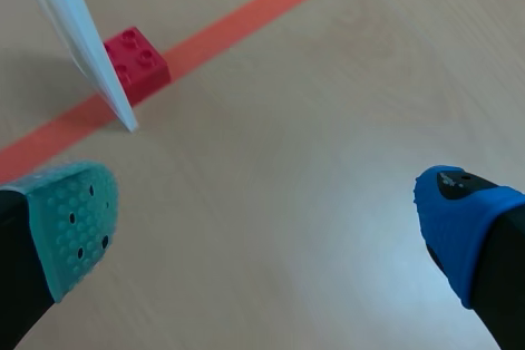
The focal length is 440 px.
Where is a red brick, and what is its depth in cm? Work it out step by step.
Pixel: (136, 57)
Endpoints: (120, 33), (153, 92)
Apparent span = sqrt((153 - 120)**2 + (92 - 33)**2) = 68 px
Physical span ~ 3.6 cm
Distance from the camera = focal length * physical span / apparent span = 440 * 3.6 / 68 = 23.3 cm
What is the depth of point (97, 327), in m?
0.216
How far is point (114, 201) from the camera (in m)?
0.122
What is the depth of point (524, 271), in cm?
8.3
